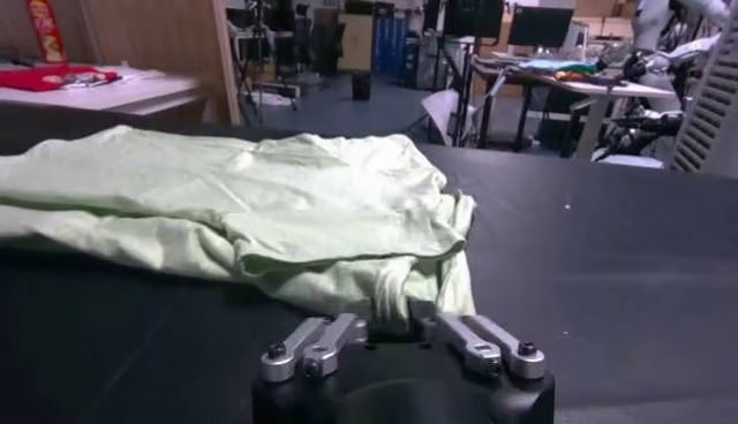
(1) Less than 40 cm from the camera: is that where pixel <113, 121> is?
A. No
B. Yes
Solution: A
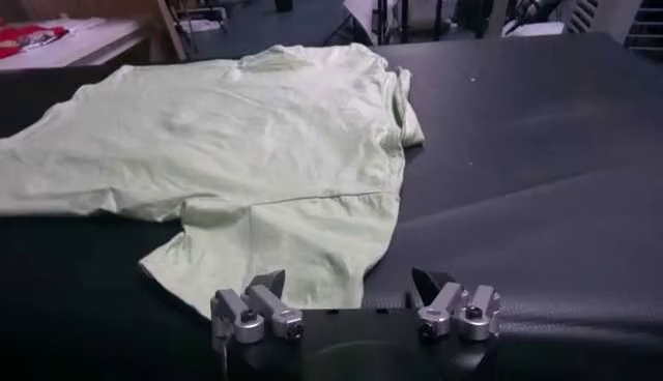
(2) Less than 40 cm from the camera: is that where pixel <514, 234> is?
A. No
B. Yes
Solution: B
